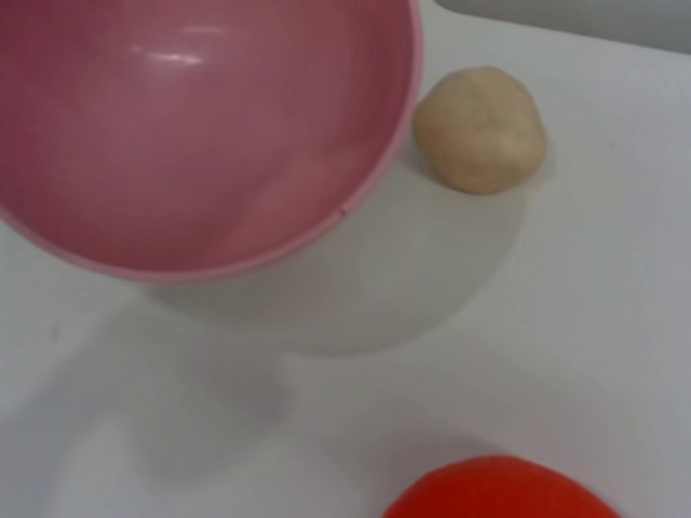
What's the z-distance of the beige ball from the camera?
A) 52 centimetres B) 15 centimetres C) 8 centimetres D) 28 centimetres
=> D)
With the gripper opened to 3 centimetres, will the beige ball fit between the fingers?
A) Yes B) No
=> B)
